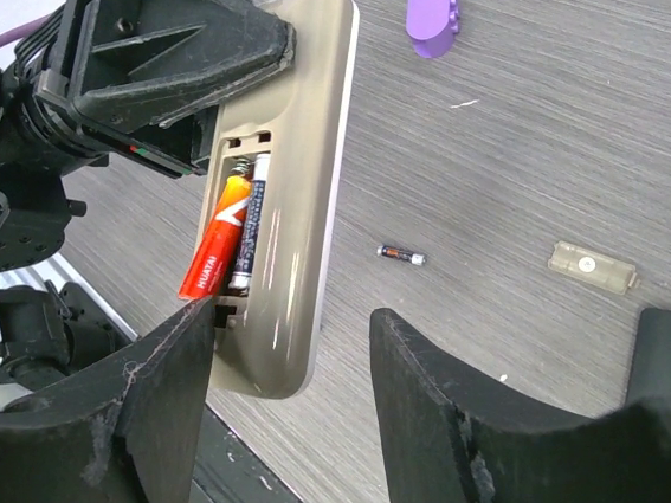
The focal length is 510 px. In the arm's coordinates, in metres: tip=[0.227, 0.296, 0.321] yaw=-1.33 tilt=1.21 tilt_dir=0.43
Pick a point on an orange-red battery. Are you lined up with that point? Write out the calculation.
Orange-red battery: at (218, 245)
Going straight down, the gripper lands at: (289, 316)
Offset right in the picture ≈ -0.019 m
Offset up in the picture ≈ 0.021 m
Picture right, in the arm's axes = (cos(yaw), sin(yaw)) = (cos(-1.33), sin(-1.33)) = (0.238, -0.971)
Picture up, in the arm's axes = (-sin(yaw), cos(yaw)) = (0.971, 0.238)
Move = offset right × picture right + offset up × picture up = -0.019 × (0.238, -0.971) + 0.021 × (0.971, 0.238) = (0.016, 0.023) m
Goal = tip + move = (0.227, 0.296) + (0.016, 0.023) = (0.243, 0.319) m
Distance to move = √(0.016² + 0.023²) = 0.028 m
Lined up (within 0.02 m)? 0.028 ≥ 0.02, so no
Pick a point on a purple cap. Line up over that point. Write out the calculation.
Purple cap: at (431, 13)
Going straight down, the gripper lands at: (289, 316)
Offset right in the picture ≈ 0.006 m
Offset up in the picture ≈ 0.314 m
Picture right, in the arm's axes = (cos(yaw), sin(yaw)) = (cos(-1.33), sin(-1.33)) = (0.238, -0.971)
Picture up, in the arm's axes = (-sin(yaw), cos(yaw)) = (0.971, 0.238)
Move = offset right × picture right + offset up × picture up = 0.006 × (0.238, -0.971) + 0.314 × (0.971, 0.238) = (0.306, 0.069) m
Goal = tip + move = (0.227, 0.296) + (0.306, 0.069) = (0.533, 0.365) m
Distance to move = √(0.306² + 0.069²) = 0.314 m
Already lined up (within 0.02 m)? 0.314 ≥ 0.02, so no
